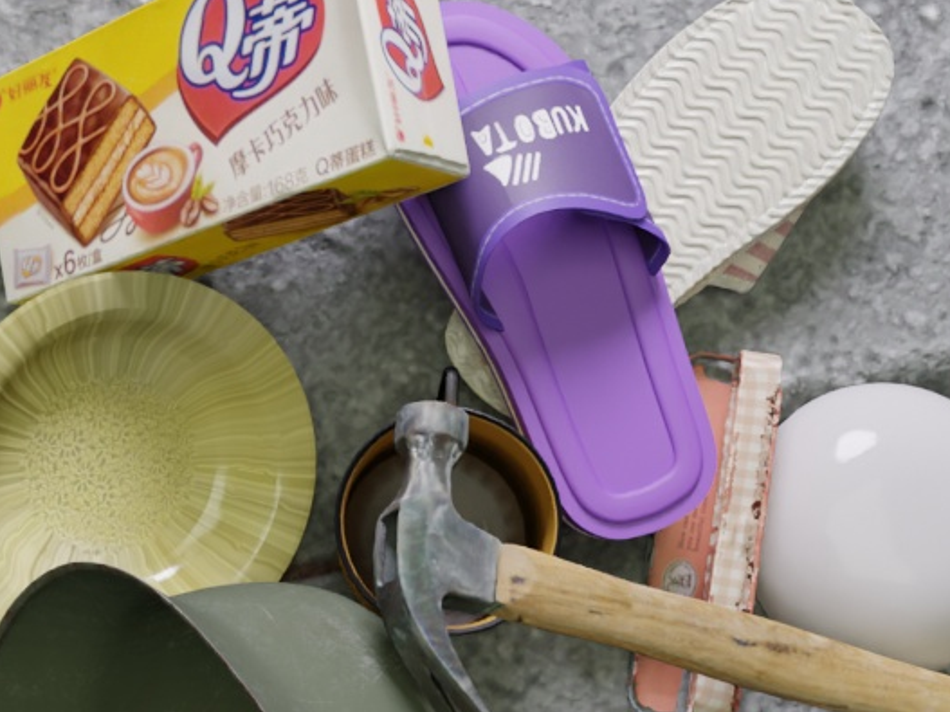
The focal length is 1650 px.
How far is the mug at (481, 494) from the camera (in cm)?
77.6
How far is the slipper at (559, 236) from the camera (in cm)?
74.4
